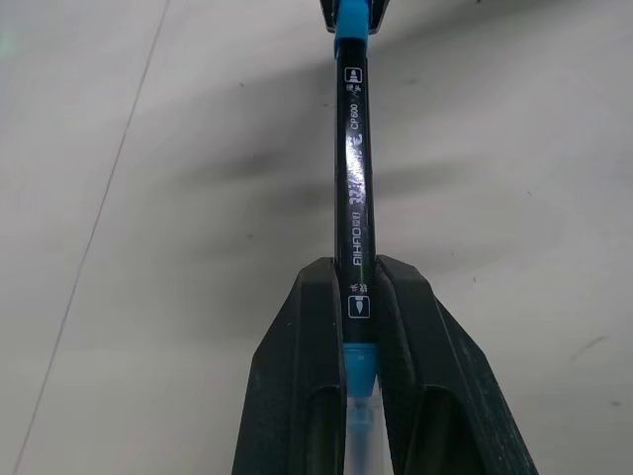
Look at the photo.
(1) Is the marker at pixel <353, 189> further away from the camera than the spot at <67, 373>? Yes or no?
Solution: No
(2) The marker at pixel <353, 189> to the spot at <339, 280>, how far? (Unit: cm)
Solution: 2.4 cm
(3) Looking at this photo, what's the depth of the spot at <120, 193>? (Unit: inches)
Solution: 10.1 in
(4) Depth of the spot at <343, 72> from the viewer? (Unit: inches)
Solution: 4.3 in
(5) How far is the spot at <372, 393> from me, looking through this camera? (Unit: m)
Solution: 0.088 m
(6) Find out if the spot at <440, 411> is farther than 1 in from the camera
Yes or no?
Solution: Yes
